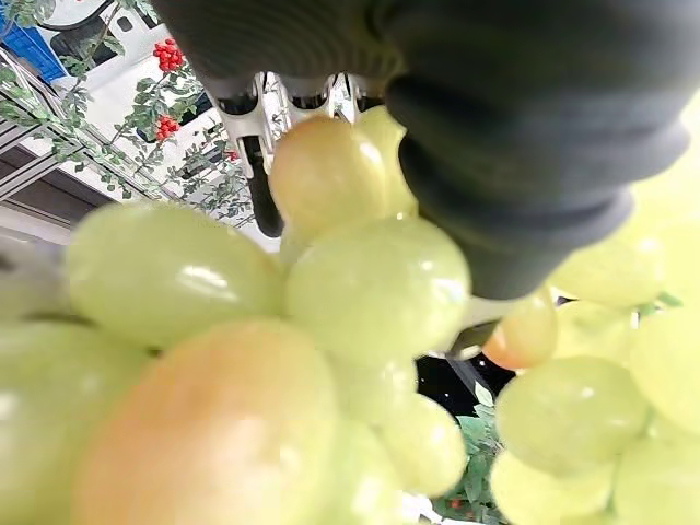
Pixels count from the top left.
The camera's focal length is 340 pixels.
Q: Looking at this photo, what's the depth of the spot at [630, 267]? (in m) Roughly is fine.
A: About 0.09m from the camera.
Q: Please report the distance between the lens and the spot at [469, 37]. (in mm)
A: The camera is 45mm from the spot at [469, 37].
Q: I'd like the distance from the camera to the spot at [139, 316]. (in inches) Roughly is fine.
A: The camera is 2in from the spot at [139, 316].
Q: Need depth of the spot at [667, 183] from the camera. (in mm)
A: It's 87mm away.
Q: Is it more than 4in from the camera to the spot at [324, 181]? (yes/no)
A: no
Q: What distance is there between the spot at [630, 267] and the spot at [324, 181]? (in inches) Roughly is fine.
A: 3in or so.
